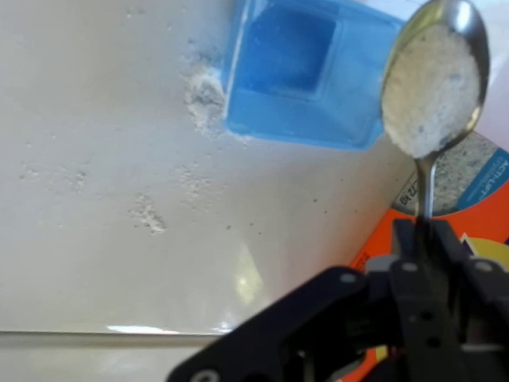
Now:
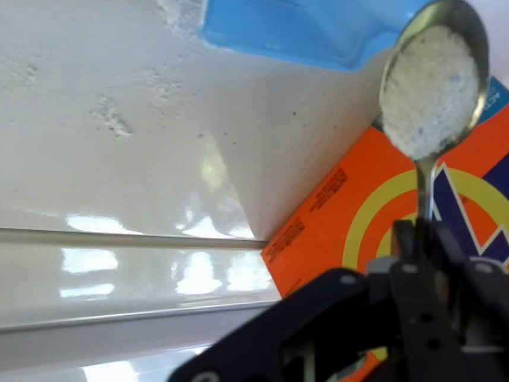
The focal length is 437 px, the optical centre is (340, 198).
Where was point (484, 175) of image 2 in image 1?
[506, 240]
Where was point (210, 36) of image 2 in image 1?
[233, 127]
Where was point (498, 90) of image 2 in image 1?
[506, 158]
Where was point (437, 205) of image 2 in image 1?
hidden
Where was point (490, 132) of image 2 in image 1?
[505, 198]
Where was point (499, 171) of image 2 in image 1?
out of view
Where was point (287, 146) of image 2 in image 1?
[311, 233]
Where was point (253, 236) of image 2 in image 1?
hidden
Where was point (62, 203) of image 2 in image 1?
[100, 302]
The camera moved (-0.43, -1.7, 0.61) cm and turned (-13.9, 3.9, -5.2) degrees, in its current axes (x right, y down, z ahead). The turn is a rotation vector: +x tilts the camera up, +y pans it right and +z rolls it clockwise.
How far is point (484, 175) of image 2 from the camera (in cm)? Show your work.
In image 1: (506, 240)
Lens distortion: small
Corrected for the turn = (506, 240) rotated by (13.9, -3.9, 5.2) degrees = (473, 147)
Disparity in y = 147 - 175 = -28 px
Pixels from centre = 147 - 198 = -51 px
Depth = (focal length * move down - pixels from centre * move ahead) / disparity = (437 * (-1.7) - (-51) * 0.61) / (-28) = (-742.9 - (-31.11)) / (-28) = -711.79 / (-28) = 25.4 cm
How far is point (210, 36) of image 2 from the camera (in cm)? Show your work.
In image 1: (233, 127)
Lens distortion: small
Corrected for the turn = (233, 127) rotated by (13.9, -3.9, 5.2) degrees = (204, -3)
Disparity in y = -3 - 36 = -39 px
Pixels from centre = -3 - 198 = -201 px
Depth = (focal length * move down - pixels from centre * move ahead) / disparity = (437 * (-1.7) - (-201) * 0.61) / (-39) = (-742.9 - (-122.61)) / (-39) = -620.29 / (-39) = 15.9 cm
